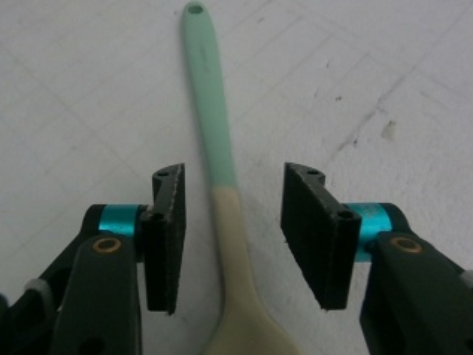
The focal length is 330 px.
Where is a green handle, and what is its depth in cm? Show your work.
Pixel: (200, 39)
Opposite edges: (195, 97), (223, 92)
Apparent span = √((223 − 195)² + (97 − 92)²) = 28 px
Actual span ≈ 1.3 cm
Depth = focal length × actual span / apparent span = 330 × 1.3 / 28 = 15.3 cm
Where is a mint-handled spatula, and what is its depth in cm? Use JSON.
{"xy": [248, 337], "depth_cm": 10.4}
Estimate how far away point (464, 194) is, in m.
0.13
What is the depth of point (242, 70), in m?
0.15
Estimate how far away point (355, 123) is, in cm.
14.1
